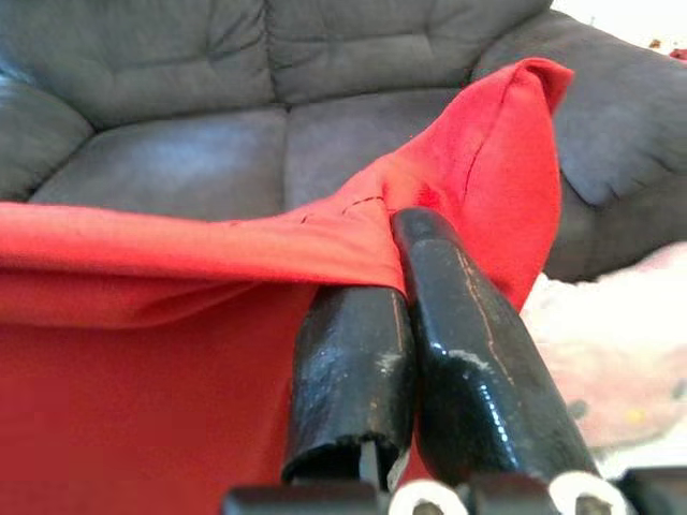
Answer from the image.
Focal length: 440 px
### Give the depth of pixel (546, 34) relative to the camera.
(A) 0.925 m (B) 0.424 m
(A)

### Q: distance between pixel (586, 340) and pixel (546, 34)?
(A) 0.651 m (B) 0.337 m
(A)

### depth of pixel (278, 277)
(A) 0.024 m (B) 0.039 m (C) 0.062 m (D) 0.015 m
(C)

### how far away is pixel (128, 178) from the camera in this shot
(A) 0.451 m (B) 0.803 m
(B)

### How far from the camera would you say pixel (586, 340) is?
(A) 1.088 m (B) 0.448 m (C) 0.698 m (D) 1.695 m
(C)

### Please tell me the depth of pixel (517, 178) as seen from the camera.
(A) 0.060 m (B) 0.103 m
(B)

